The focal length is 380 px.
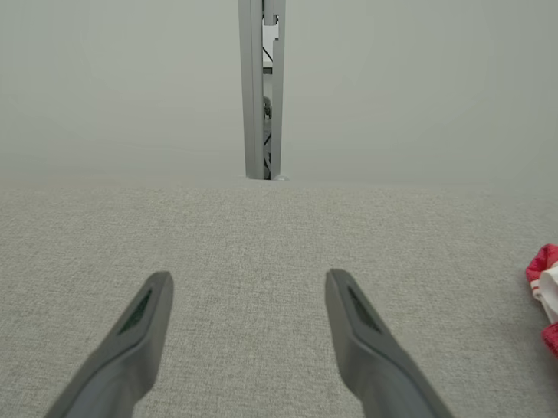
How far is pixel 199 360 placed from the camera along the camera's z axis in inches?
7.57

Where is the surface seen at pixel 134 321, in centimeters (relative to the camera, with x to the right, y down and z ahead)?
(-3.3, 2.6, 8.2)

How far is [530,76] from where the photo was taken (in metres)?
0.606

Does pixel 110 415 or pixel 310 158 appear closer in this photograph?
pixel 110 415

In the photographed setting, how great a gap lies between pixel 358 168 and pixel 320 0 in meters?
0.273

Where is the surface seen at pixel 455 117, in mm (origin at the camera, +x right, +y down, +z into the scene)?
(280, -145, 647)

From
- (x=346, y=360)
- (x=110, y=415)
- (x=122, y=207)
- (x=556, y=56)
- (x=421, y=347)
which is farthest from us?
(x=556, y=56)

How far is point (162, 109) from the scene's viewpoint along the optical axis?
2.191 ft

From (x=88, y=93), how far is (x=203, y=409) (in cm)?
64.5

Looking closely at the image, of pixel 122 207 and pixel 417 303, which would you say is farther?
pixel 122 207

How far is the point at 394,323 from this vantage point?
22.4 cm

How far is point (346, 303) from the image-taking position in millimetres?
91

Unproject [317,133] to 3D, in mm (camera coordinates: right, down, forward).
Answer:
(65, -131, 687)

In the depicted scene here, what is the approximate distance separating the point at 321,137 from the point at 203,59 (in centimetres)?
23.6

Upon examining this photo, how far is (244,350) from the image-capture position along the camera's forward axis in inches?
7.86

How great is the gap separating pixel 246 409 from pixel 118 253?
0.160 meters

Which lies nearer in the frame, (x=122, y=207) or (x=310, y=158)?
(x=122, y=207)

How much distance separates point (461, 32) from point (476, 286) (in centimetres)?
46.9

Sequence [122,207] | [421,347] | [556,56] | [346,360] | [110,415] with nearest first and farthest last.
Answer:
[110,415], [346,360], [421,347], [122,207], [556,56]

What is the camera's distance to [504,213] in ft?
1.179

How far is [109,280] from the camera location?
24.5 centimetres

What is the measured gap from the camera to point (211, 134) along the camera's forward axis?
68.7cm

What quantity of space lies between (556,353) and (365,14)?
0.532m
